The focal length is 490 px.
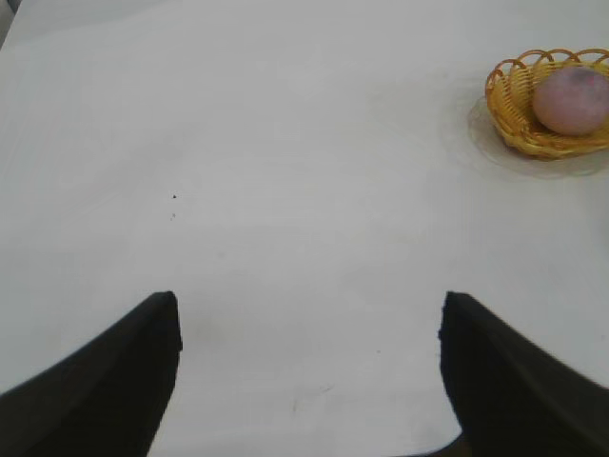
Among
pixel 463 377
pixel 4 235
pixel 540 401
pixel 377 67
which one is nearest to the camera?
pixel 540 401

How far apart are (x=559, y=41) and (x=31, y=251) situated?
0.57 metres

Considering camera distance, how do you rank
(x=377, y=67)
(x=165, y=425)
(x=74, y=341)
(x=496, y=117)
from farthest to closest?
(x=377, y=67)
(x=496, y=117)
(x=74, y=341)
(x=165, y=425)

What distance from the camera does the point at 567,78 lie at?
429mm

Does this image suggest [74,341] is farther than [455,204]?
No

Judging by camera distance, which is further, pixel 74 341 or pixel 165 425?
pixel 74 341

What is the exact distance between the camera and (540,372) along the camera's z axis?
0.08 metres

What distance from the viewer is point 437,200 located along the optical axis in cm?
42.9

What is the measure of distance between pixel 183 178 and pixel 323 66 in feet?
0.66

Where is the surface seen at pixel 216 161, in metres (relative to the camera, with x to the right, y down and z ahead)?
(-0.086, -0.050, 0.451)

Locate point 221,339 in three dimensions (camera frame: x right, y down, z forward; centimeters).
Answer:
(-6.5, 8.9, 35.6)

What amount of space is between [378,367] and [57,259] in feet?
0.86

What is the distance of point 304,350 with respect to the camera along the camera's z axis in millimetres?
352

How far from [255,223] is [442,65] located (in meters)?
0.28

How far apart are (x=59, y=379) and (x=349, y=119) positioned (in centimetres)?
42.8

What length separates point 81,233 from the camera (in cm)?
40.5

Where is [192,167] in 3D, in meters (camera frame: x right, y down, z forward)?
(-0.107, -0.044, 0.447)

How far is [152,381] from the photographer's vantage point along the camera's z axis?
0.10 meters

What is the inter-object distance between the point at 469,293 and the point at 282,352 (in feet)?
0.49

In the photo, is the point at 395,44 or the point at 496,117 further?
the point at 395,44

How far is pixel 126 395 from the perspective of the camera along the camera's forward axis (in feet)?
0.31

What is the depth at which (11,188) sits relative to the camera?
1.417ft

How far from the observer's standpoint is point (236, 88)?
508mm
